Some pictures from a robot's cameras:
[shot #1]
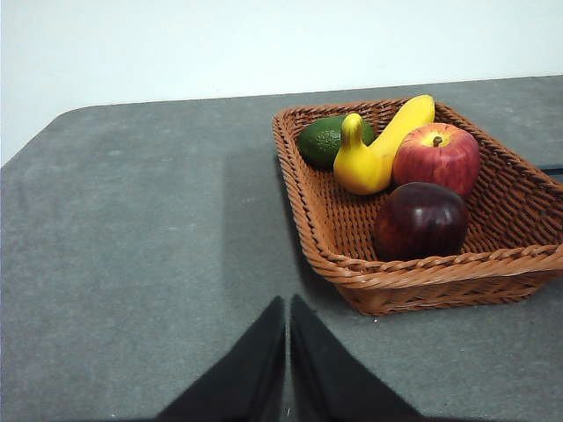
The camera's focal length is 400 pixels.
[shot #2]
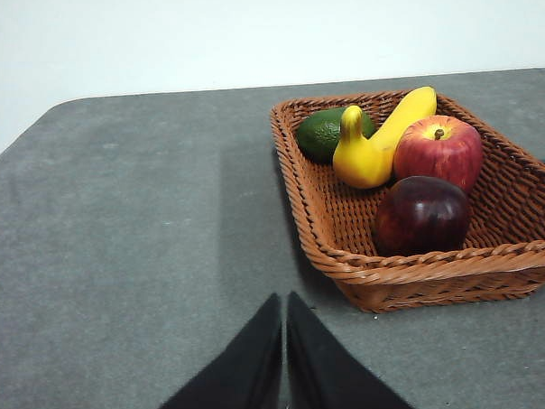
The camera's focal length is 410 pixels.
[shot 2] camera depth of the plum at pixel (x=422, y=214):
262mm
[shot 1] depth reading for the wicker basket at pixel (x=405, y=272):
219mm
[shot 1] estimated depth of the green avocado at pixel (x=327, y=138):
411mm
